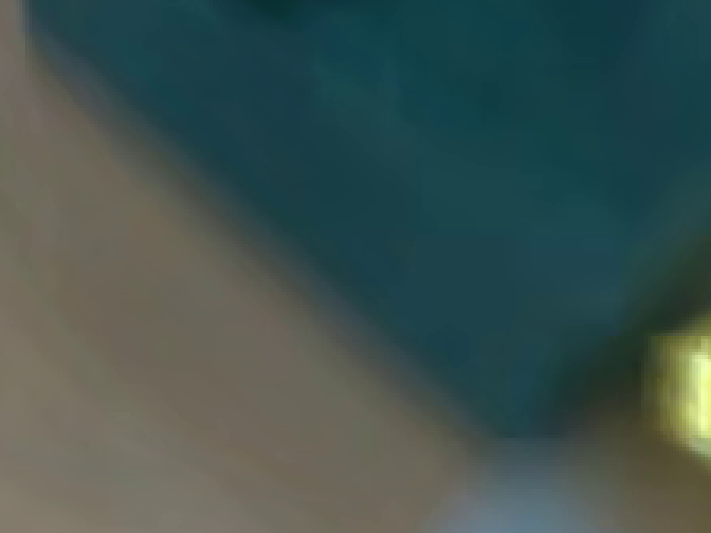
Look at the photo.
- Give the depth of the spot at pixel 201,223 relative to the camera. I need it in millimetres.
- 309mm
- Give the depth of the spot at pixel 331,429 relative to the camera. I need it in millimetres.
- 271mm
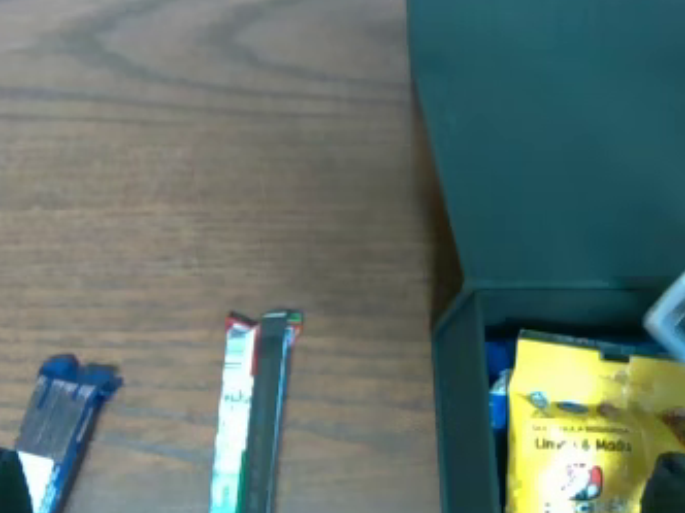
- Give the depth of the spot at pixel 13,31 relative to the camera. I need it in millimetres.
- 401mm
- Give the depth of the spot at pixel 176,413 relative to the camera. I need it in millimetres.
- 333mm
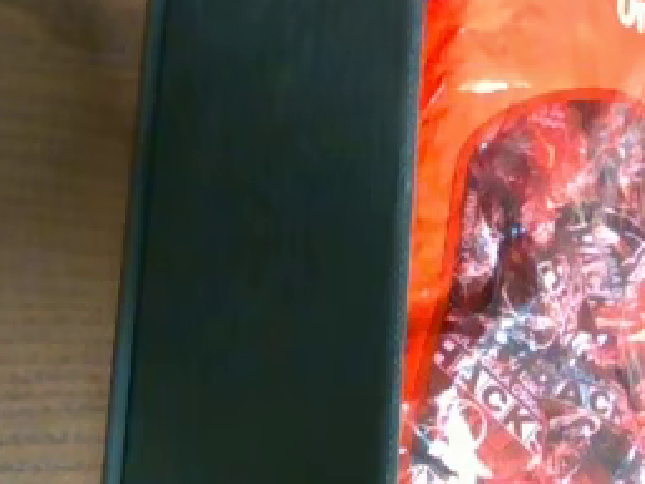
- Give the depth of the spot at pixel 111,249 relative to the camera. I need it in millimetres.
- 166mm
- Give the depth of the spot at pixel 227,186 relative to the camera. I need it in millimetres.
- 140mm
